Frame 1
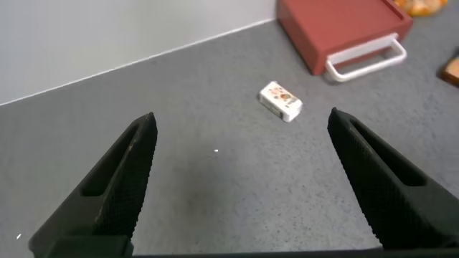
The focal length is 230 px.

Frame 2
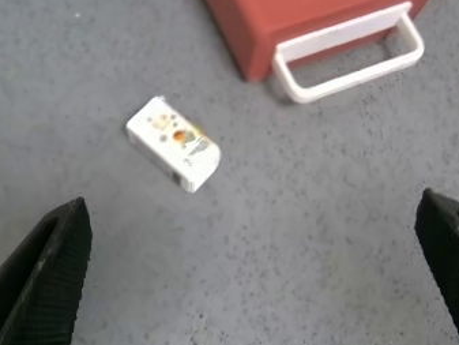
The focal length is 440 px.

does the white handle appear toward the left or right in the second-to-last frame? right
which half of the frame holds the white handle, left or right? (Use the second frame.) right
